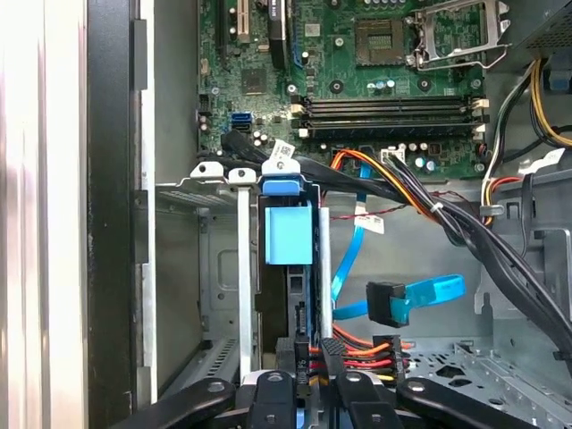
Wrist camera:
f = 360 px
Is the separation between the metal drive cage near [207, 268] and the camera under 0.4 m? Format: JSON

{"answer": true}

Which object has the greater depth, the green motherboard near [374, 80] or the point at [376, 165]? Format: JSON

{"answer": "green motherboard near [374, 80]"}

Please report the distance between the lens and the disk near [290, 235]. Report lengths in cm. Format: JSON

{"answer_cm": 16.1}

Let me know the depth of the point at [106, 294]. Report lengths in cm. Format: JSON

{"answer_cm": 14.6}

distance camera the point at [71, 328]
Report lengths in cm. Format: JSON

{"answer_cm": 32.5}

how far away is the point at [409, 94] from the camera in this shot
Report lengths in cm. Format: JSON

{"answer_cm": 30.0}

